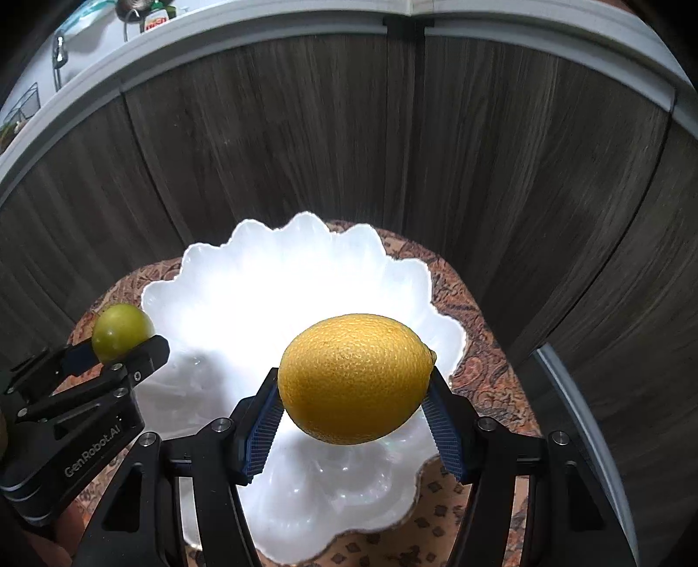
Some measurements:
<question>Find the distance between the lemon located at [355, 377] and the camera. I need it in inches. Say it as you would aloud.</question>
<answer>three inches</answer>
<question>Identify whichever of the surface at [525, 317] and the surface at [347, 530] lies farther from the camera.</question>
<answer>the surface at [525, 317]</answer>
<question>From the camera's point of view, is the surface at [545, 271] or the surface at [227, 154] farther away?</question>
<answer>the surface at [227, 154]</answer>
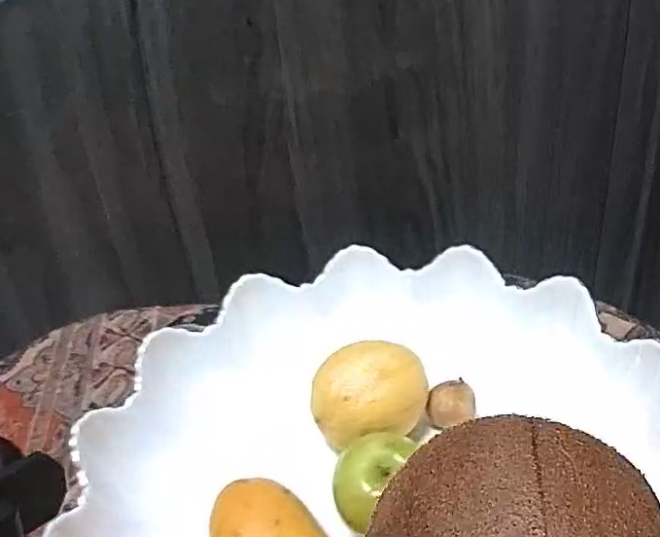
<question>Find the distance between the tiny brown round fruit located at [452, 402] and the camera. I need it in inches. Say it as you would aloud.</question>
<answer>twelve inches</answer>
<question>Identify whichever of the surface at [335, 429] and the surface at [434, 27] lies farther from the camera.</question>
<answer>the surface at [434, 27]</answer>
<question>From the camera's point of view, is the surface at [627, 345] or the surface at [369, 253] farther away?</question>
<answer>the surface at [369, 253]</answer>
